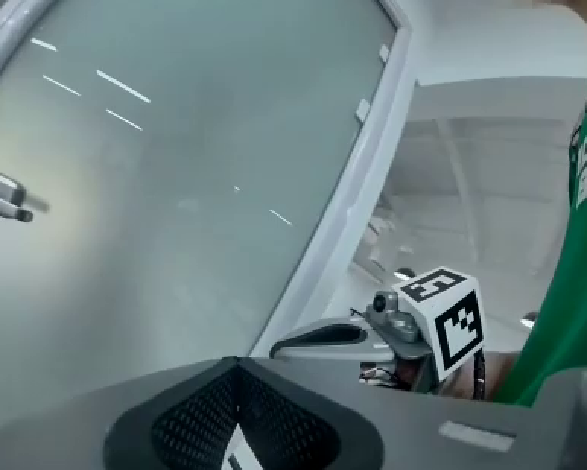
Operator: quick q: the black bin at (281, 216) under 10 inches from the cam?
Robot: not visible
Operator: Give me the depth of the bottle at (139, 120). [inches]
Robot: bottle not found
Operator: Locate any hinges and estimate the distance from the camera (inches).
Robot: (382, 53), 29.8 inches
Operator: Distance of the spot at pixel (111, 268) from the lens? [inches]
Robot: ~14.5 inches
